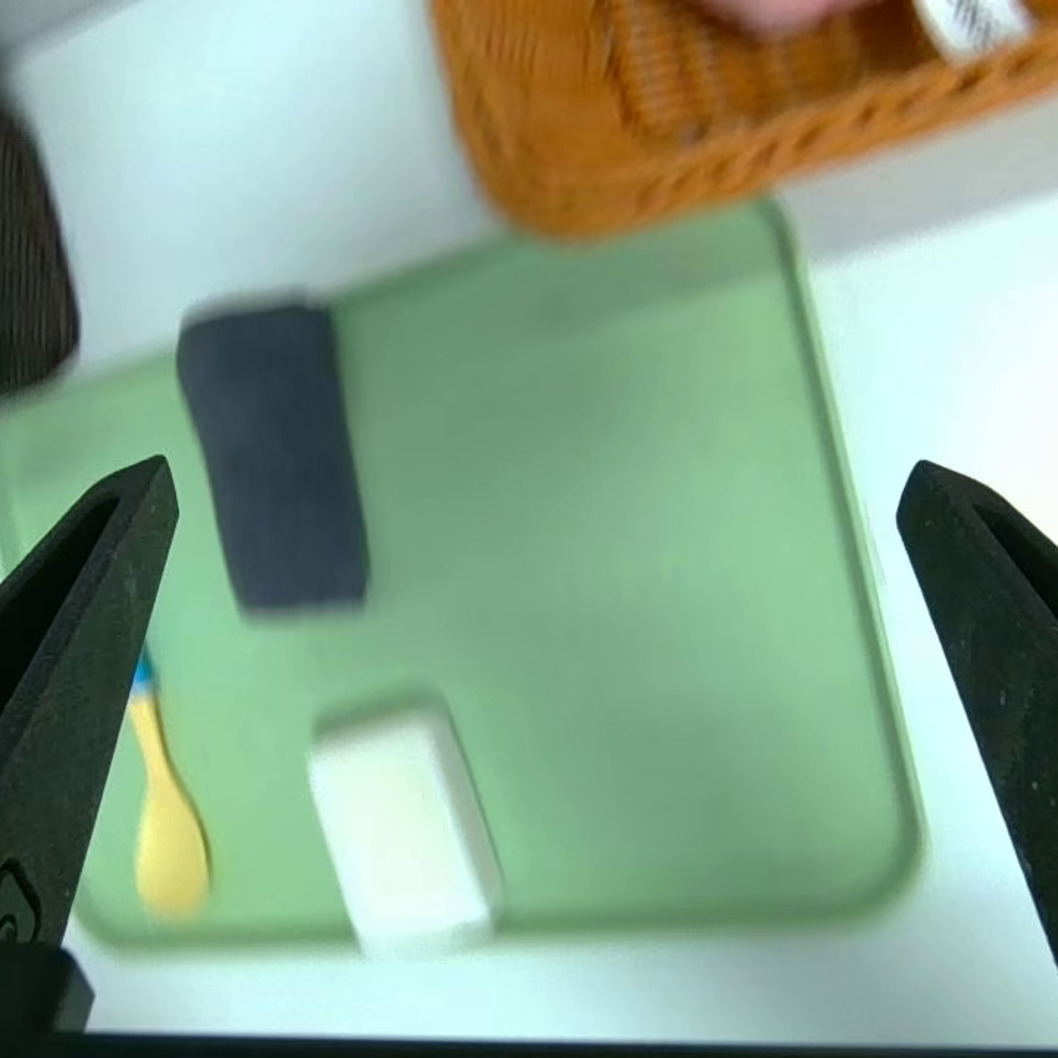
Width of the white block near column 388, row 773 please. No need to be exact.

It measures about 63 mm.

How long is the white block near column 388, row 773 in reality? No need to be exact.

About 92 mm, I think.

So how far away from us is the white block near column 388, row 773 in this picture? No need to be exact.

Roughly 370 mm.

